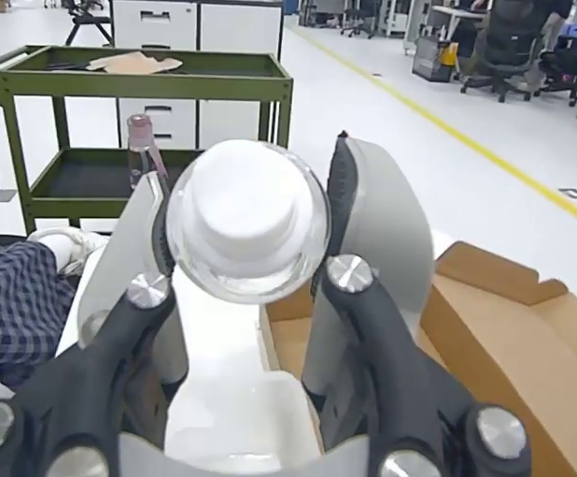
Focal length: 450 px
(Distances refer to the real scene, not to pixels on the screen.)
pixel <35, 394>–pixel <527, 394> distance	0.46 m
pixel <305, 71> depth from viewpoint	4.05 m
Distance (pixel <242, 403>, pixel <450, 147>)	2.59 m
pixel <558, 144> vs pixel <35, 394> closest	pixel <35, 394>
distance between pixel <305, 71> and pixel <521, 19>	1.87 m
